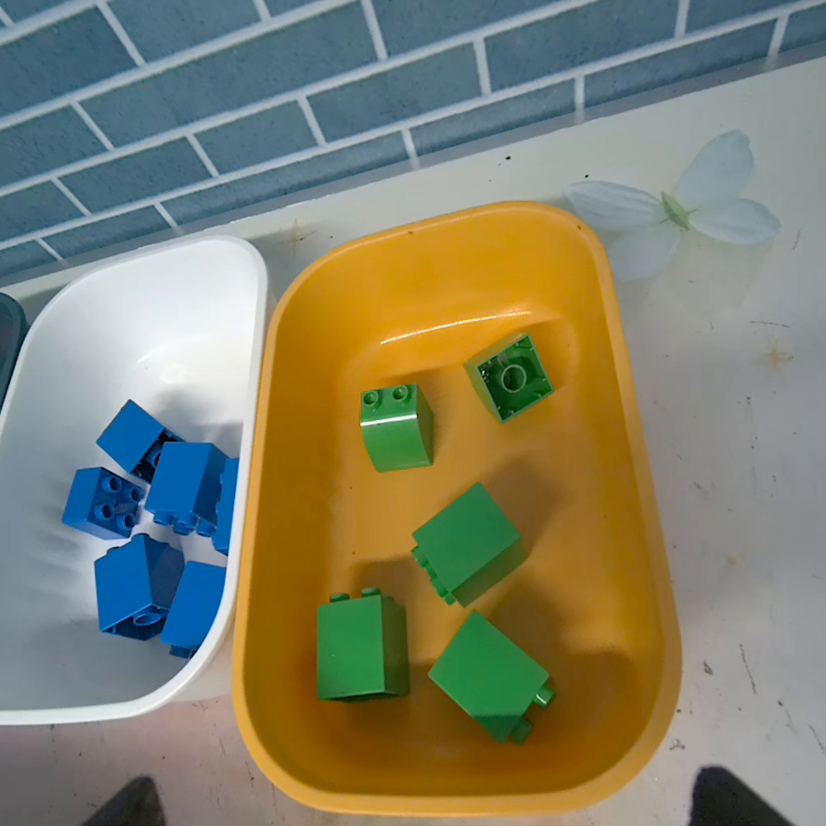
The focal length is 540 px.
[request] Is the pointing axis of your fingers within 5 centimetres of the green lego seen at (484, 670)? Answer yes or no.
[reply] No.
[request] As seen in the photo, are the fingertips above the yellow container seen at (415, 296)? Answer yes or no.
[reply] No.
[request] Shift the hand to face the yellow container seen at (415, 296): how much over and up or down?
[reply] 0.1 centimetres right, 4.0 centimetres up.
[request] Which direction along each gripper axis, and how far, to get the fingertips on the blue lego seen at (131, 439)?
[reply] 16.7 centimetres left, 3.2 centimetres down, 23.8 centimetres forward.
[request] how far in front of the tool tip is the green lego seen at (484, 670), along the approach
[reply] Approx. 10.3 centimetres.
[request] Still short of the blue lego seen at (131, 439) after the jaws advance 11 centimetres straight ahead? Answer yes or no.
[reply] Yes.
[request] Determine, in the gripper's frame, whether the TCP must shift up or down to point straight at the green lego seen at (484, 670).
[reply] Down.
